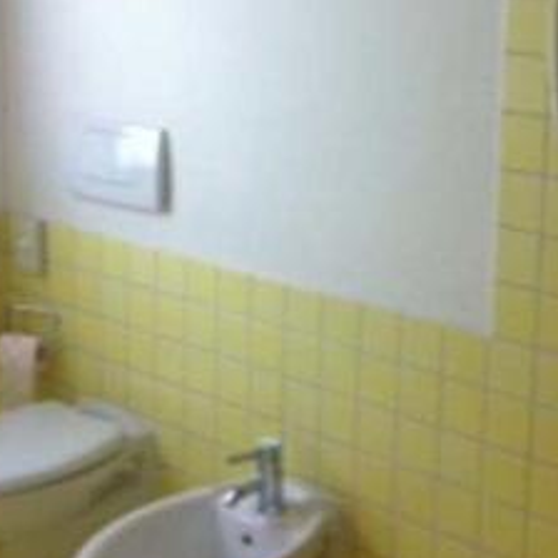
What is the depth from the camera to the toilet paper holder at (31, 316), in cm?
294.9
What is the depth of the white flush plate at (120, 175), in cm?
268.3
